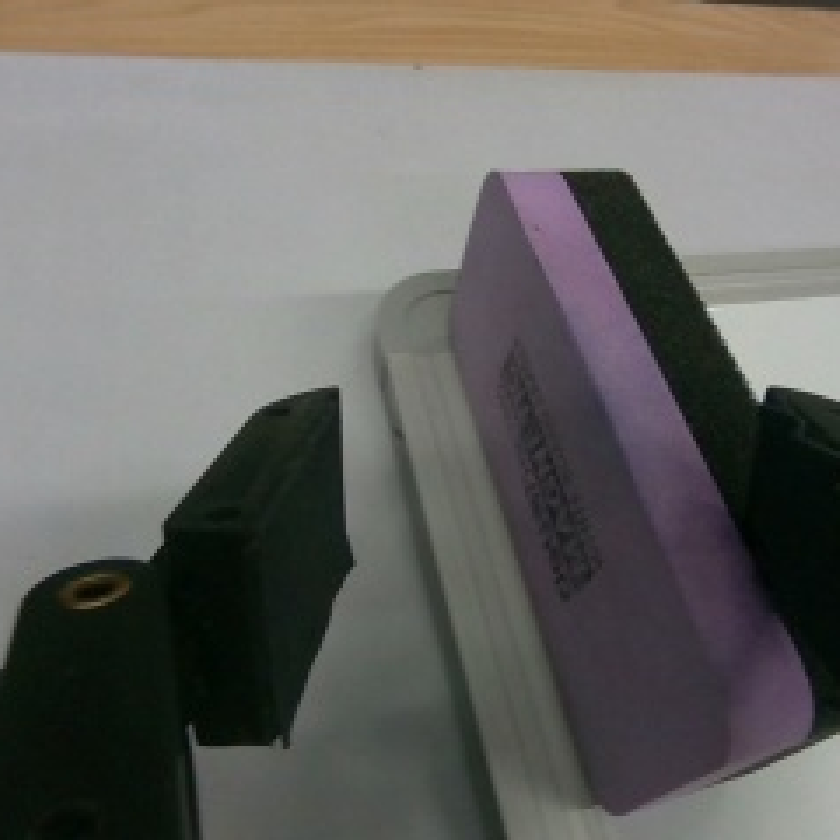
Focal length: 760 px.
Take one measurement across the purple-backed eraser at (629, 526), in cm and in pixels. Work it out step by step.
Real span ≈ 10.3 cm
Edge pixels: (512, 173), (713, 777)
Span in the image = √((713 - 512)² + (777 - 173)²) = 637 px
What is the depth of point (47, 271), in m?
0.183
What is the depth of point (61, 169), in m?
0.203
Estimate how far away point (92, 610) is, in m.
0.064
